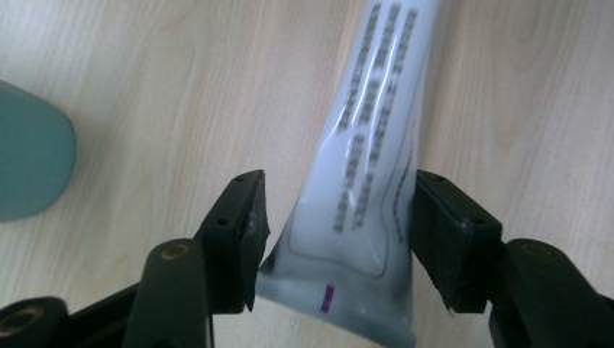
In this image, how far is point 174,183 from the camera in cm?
16.3

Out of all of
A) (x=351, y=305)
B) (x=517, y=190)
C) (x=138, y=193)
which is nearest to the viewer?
(x=351, y=305)

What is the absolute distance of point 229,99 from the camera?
0.163 m

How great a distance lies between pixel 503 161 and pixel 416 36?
8.0cm

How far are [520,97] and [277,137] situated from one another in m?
0.117

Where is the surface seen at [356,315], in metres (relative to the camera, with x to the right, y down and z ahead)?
(0.012, 0.035, 0.077)

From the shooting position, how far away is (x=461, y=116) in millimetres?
148

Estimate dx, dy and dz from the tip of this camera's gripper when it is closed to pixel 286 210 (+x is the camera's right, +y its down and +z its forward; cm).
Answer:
(-2.0, 1.1, 4.2)

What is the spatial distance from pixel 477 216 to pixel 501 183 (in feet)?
0.292

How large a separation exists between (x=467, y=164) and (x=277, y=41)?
11.2 centimetres

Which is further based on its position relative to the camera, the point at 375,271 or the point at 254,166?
the point at 254,166

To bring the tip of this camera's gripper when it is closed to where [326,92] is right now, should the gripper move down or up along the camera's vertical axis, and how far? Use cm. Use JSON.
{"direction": "up", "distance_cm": 4.9}

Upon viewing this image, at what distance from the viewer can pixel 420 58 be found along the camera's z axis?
10.2cm

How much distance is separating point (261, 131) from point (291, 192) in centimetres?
3.5

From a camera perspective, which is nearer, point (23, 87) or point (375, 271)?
point (375, 271)

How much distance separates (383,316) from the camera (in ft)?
0.251

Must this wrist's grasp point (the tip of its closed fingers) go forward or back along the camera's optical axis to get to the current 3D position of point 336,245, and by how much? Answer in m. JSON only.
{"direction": "back", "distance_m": 0.029}

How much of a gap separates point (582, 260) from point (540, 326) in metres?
0.123

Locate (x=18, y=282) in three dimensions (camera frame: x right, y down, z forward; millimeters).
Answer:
(-156, 58, 168)

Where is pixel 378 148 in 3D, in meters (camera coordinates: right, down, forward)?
(0.019, -0.007, 0.086)

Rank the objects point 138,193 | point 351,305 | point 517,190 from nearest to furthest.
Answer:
point 351,305 < point 517,190 < point 138,193

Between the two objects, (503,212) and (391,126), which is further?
(503,212)

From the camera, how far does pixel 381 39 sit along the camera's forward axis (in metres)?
0.104

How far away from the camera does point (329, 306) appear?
0.079 m

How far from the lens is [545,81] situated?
0.145m

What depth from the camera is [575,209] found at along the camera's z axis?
0.458 ft

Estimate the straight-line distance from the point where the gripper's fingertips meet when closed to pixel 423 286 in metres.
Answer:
0.070
